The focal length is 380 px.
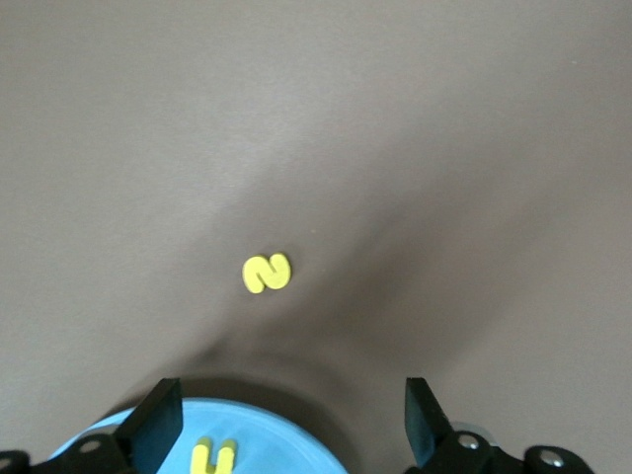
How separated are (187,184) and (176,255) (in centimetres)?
3.9

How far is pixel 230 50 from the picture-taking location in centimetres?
19.5

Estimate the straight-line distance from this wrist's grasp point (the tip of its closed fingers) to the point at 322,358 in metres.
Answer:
0.06

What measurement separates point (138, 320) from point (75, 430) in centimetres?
7.6

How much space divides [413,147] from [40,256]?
20.9cm

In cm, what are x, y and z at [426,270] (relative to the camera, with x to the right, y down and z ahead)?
(6.1, 1.6, 21.8)

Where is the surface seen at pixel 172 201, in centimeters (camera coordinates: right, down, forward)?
(-7.8, -2.1, 20.4)

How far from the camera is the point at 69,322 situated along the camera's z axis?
0.21 m

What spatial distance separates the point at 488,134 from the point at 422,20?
0.230 ft

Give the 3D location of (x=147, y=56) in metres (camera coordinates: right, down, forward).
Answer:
(-0.087, -0.094, 0.193)

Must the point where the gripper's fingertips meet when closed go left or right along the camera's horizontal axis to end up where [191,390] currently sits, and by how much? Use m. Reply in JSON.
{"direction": "left", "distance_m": 0.063}

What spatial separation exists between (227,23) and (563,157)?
0.20m

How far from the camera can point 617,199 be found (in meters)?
0.22

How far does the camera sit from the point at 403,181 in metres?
0.21

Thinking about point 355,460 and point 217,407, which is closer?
point 217,407

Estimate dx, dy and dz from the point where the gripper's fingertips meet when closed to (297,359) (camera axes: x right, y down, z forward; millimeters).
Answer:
(-2, 6, 56)

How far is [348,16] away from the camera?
19.6 cm

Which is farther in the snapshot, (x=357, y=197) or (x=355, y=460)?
(x=355, y=460)

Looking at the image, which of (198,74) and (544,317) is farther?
(544,317)

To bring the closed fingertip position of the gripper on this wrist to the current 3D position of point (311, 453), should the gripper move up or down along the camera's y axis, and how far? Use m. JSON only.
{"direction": "down", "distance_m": 0.054}

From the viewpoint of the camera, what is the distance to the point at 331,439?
0.23m

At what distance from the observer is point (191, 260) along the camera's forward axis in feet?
0.69

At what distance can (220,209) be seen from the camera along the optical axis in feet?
0.68

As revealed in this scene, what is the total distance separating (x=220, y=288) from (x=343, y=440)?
0.12 m

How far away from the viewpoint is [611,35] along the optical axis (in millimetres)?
206
